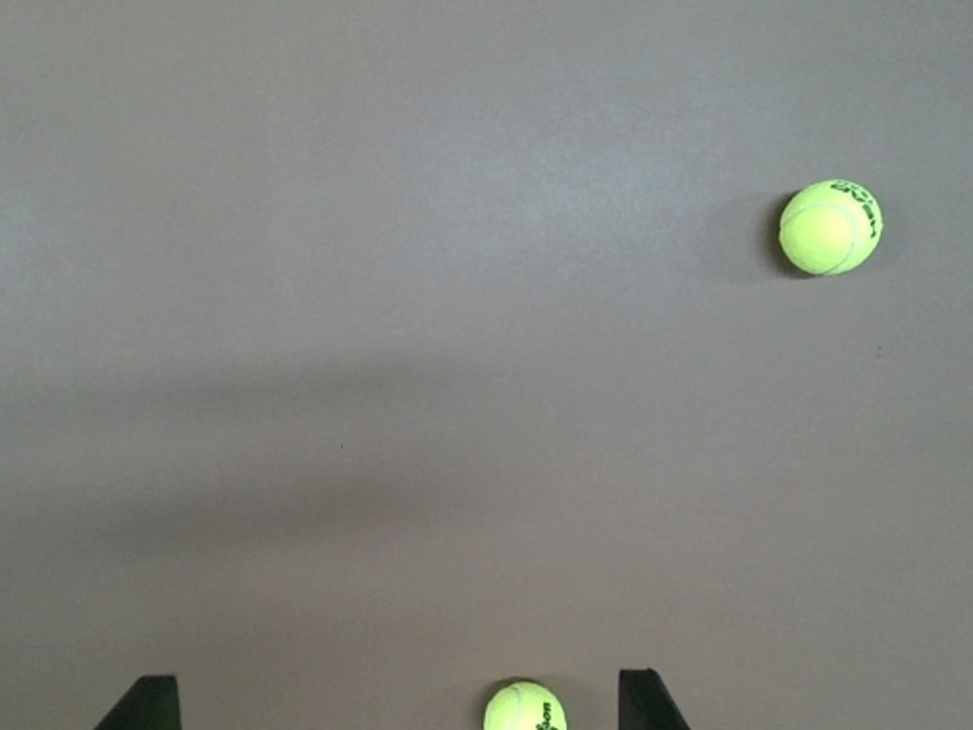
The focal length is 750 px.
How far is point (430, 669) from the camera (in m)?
0.646
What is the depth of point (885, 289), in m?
0.579
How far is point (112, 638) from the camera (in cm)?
64.2
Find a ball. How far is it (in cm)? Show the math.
Pixel: (525, 727)
Edges: (482, 727), (567, 727)
Size in the image = 567 - 482 = 85 px
Real size ≈ 6.9 cm
Depth = focal length · real size / size in the image = 750 · 6.9 / 85 = 60.9 cm
